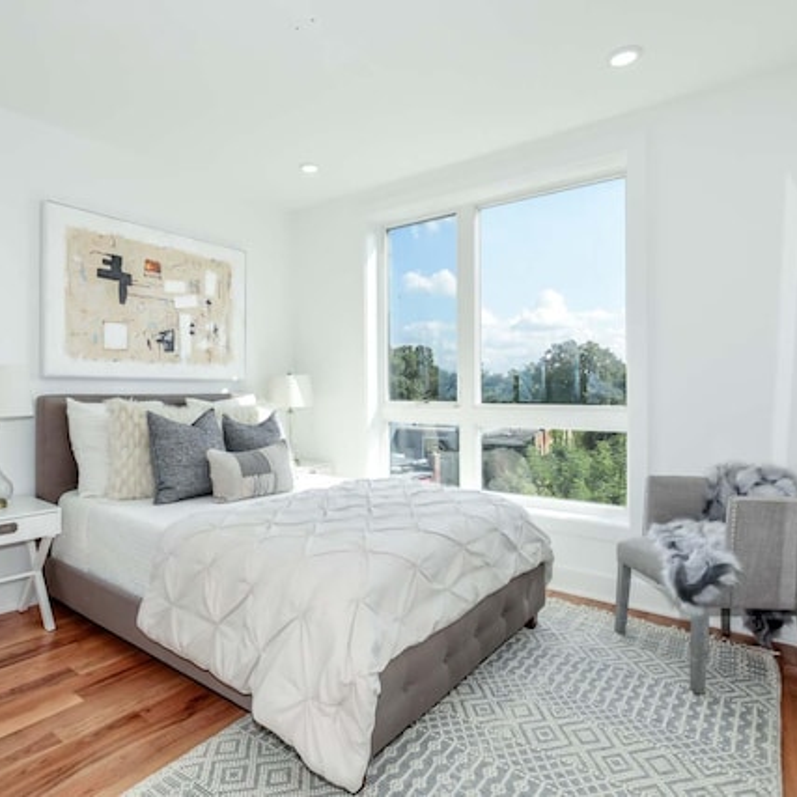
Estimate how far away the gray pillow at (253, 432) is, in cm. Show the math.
Opposite edges: (222, 433), (281, 432)
True size ≈ 34.3 cm
Apparent size = √((281 - 222)² + (433 - 432)²) = 59 px
Focal length ≈ 570 px
Distance from the camera = focal length · true size / apparent size = 570 · 34.3 / 59 = 331.4 cm
